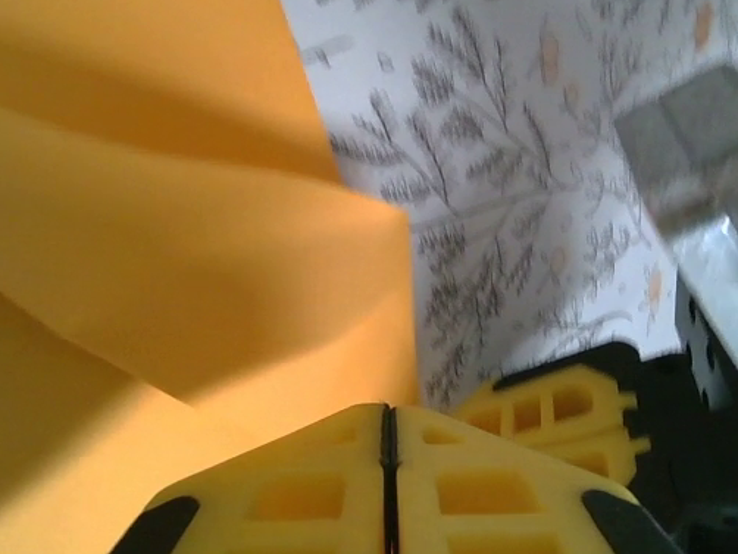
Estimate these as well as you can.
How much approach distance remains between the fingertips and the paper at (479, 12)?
3.4 inches
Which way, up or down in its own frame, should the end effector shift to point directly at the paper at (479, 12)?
up
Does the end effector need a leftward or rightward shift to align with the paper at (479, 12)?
right
